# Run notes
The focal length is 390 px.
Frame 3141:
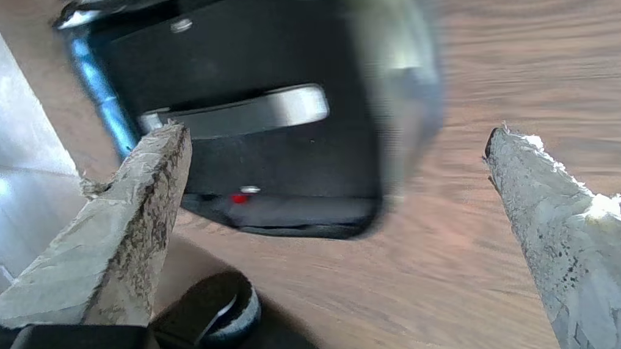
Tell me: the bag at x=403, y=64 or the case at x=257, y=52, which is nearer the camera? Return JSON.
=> {"result": "case"}
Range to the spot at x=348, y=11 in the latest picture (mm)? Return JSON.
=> {"result_mm": 240}
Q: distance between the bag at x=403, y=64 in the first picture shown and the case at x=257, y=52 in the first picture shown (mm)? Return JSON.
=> {"result_mm": 166}
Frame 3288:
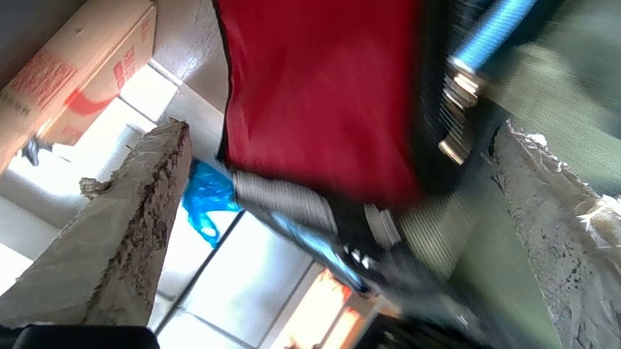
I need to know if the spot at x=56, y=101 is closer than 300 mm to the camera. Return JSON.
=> {"result": false}
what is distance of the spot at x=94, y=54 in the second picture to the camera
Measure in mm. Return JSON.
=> {"result_mm": 502}
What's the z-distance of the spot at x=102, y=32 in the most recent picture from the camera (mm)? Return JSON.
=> {"result_mm": 504}
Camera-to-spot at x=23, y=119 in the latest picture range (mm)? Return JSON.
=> {"result_mm": 472}
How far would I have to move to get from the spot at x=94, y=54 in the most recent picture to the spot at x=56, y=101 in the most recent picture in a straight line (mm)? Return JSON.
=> {"result_mm": 76}
